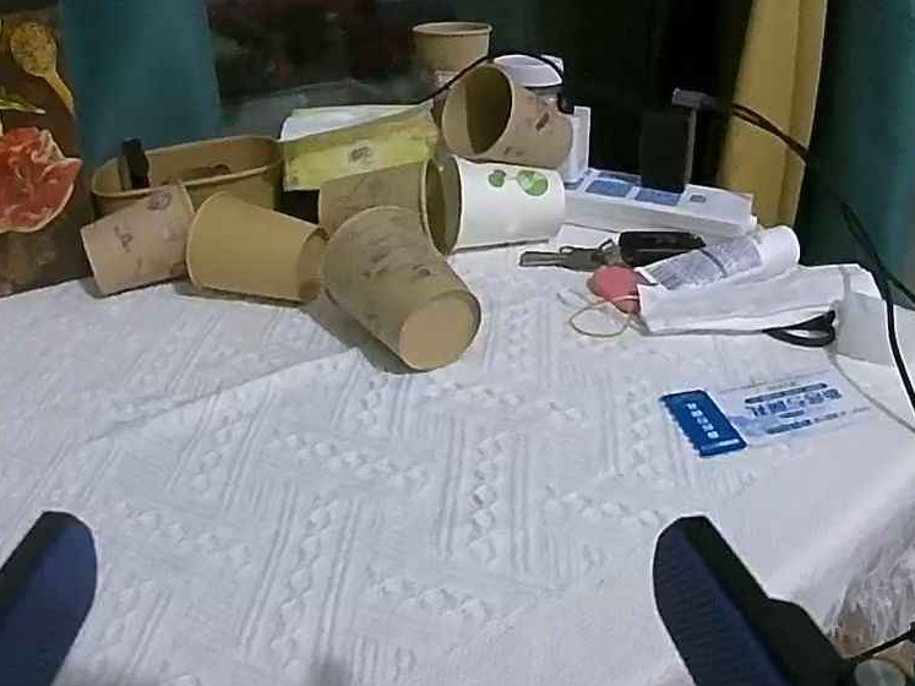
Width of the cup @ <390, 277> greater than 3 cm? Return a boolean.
true

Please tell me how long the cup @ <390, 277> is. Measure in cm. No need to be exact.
10 cm

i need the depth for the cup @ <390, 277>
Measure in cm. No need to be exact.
41 cm

